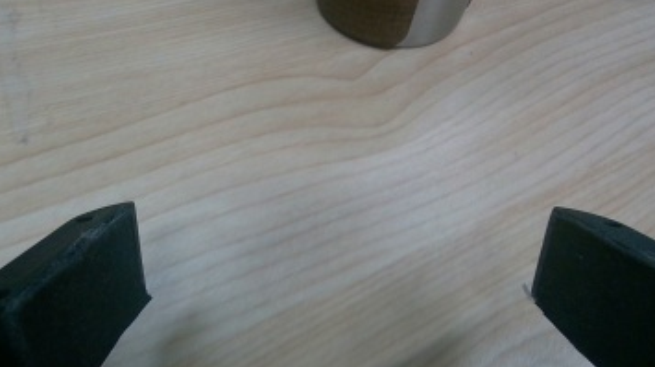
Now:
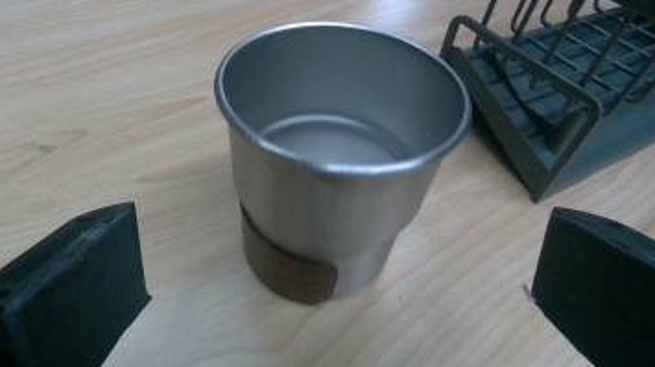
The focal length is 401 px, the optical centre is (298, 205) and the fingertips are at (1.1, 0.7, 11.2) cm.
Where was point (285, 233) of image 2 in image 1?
out of view
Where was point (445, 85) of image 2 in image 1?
out of view
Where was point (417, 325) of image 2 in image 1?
[487, 74]
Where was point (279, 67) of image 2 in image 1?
out of view
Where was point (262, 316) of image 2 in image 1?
[335, 53]
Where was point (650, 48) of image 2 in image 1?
out of view
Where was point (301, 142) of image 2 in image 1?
out of view
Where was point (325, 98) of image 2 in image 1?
out of view
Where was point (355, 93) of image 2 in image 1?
out of view
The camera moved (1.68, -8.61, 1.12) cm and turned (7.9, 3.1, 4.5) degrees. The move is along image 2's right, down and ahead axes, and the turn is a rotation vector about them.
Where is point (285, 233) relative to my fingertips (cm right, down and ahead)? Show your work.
Match in image 1: out of view, so can't triangulate
Estimated depth ~ 13.0 cm
Right of the camera = (x - centre x) * depth / focal length = (285 - 298) * 13.0 / 401 = -0.4 cm
Down from the camera = (y - centre y) * depth / focal length = (233 - 205) * 13.0 / 401 = 0.9 cm
Offset = (right, down, depth) - fingertips = (-0.4, 0.9, 13.0) - (1.1, 0.7, 11.2) = (-1.5, 0.2, 1.8) cm
Between the fingers? no
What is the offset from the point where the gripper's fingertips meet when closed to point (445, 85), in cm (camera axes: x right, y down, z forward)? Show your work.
Match in image 1: out of view, so can't triangulate
Estimated depth ~ 13.5 cm
Right of the camera = (x - centre x) * depth / focal length = (445 - 298) * 13.5 / 401 = 4.9 cm
Down from the camera = (y - centre y) * depth / focal length = (85 - 205) * 13.5 / 401 = -4.0 cm
Offset = (right, down, depth) - fingertips = (4.9, -4.0, 13.5) - (1.1, 0.7, 11.2) = (3.8, -4.7, 2.3) cm
Between the fingers? no
